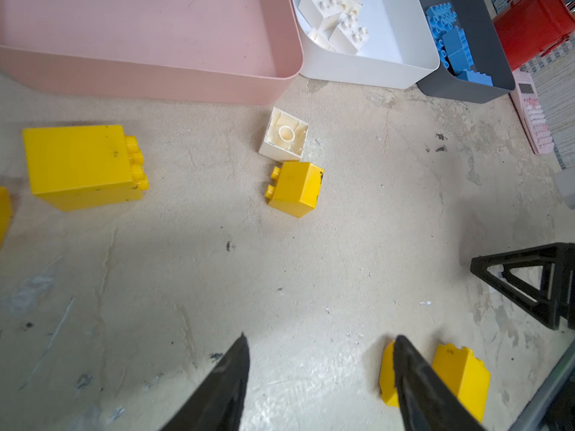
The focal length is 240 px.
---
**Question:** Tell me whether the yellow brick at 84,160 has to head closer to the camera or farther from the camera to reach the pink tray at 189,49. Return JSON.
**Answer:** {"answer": "farther"}

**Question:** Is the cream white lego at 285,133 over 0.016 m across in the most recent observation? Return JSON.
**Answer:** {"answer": true}

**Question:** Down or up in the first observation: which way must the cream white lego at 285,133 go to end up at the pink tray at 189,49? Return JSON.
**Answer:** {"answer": "up"}

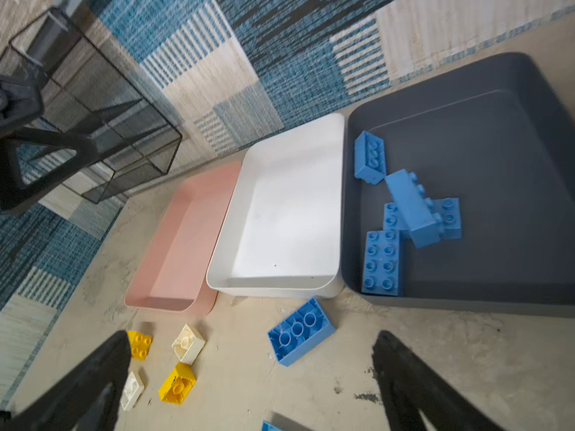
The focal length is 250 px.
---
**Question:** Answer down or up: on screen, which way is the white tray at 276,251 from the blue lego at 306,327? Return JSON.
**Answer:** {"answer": "up"}

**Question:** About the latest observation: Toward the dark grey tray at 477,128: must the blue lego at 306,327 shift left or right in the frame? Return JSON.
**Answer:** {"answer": "right"}

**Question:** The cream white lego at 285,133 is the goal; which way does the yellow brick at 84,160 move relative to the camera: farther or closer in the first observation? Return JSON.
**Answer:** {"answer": "farther"}

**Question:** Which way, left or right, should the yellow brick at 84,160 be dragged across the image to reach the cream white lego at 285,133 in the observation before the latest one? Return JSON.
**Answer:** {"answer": "right"}

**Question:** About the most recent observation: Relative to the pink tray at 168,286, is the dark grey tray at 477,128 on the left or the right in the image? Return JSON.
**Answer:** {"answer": "right"}

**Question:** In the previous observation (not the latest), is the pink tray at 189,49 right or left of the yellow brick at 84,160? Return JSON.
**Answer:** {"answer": "right"}

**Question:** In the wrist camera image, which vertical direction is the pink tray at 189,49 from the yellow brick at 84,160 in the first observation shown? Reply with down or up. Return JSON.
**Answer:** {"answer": "up"}

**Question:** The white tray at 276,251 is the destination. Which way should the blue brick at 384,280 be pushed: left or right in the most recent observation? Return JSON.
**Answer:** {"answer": "left"}

